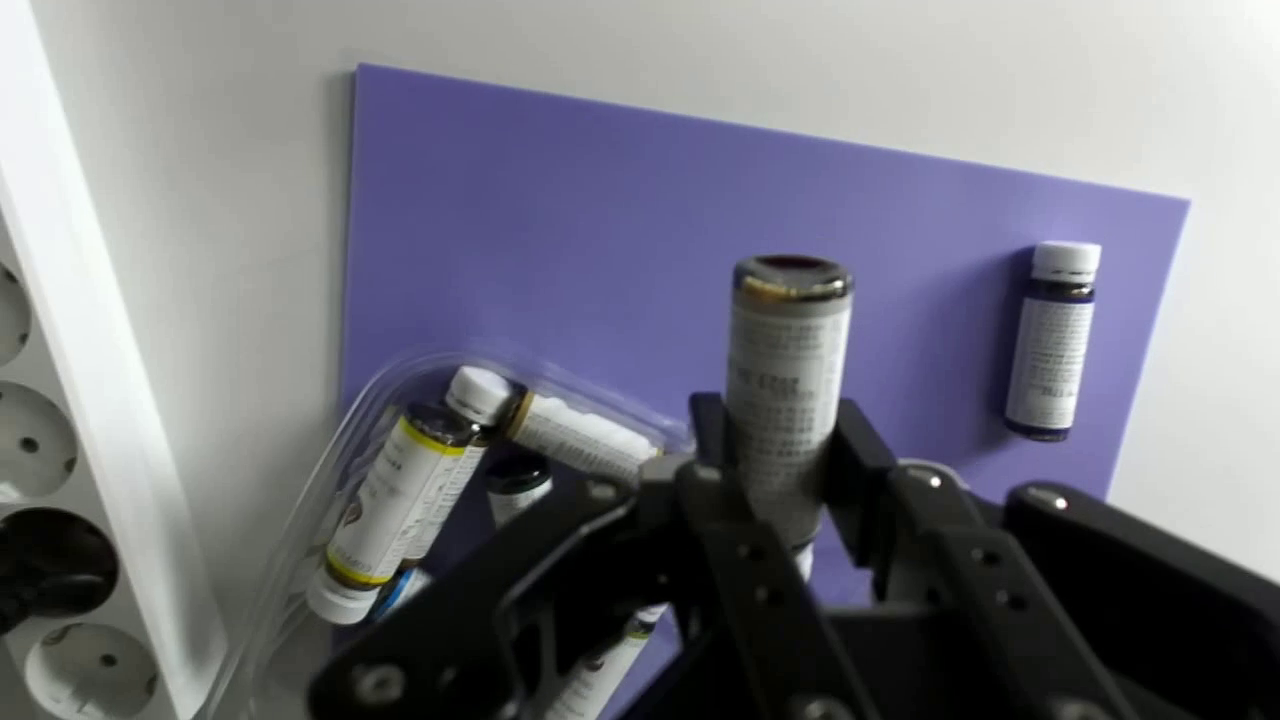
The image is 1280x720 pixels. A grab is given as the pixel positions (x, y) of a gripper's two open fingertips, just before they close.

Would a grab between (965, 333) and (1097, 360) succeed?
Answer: Yes

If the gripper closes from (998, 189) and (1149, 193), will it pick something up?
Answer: No

